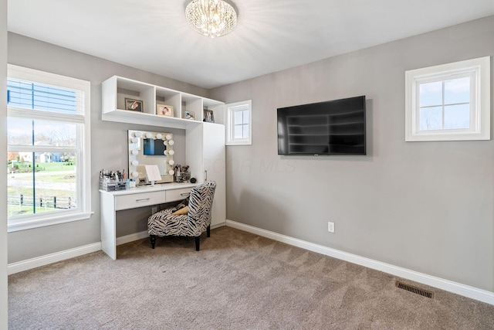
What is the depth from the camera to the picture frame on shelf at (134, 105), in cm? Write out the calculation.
Edge pixels: (124, 103), (143, 106)
Physical size across the view ≈ 25.8 cm
Size in pixels = √((143 − 124)² + (106 − 103)²) = 19 px
Focal length ≈ 240 px
Depth = focal length × physical size ÷ size in pixels = 240 × 25.8 ÷ 19 = 325.9 cm
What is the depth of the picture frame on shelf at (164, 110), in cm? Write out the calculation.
Edge pixels: (156, 109), (173, 111)
Physical size across the view ≈ 25.1 cm
Size in pixels = √((173 − 156)² + (111 − 109)²) = 17 px
Depth = focal length × physical size ÷ size in pixels = 240 × 25.1 ÷ 17 = 354.4 cm
